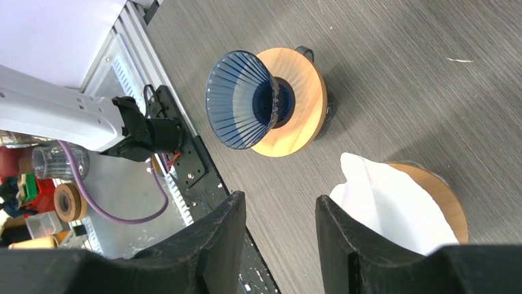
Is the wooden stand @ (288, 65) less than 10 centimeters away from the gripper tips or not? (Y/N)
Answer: N
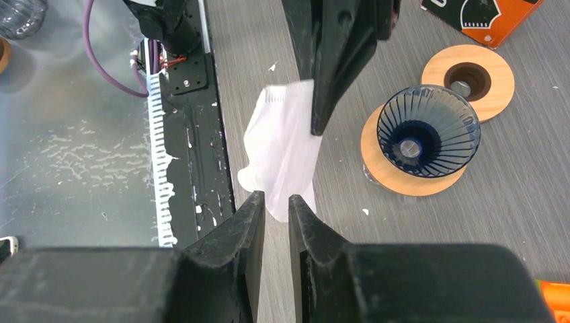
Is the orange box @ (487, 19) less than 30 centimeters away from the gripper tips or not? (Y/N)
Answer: N
